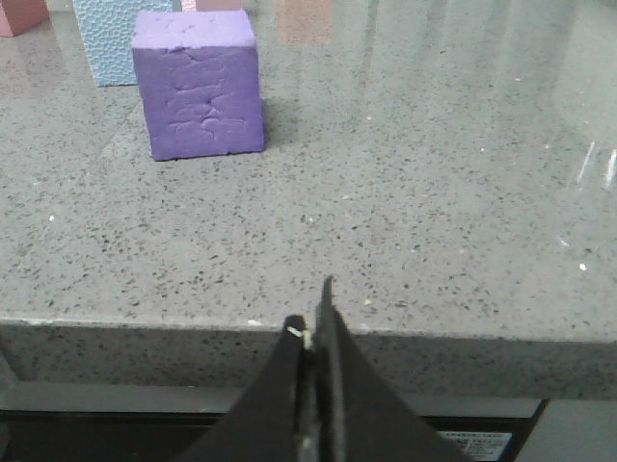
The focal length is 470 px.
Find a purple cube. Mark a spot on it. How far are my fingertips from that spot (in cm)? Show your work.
Where the fingertips would meet: at (317, 349), depth ≈ 11.7 cm
Purple cube: at (196, 58), depth ≈ 22.4 cm
Ahead = object depth − fingertip depth = 22.4 − 11.7 = 10.7 cm
Right of the fingertips ≈ -5.4 cm
Down from the fingertips ≈ -10.8 cm
Total distance = √(ahead² + right² + down²) = √(10.7² + (-5.4)² + (-10.8)²) = 16.1 cm
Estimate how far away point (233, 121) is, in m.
0.247
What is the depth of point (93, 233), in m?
0.206
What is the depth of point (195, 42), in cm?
22.5
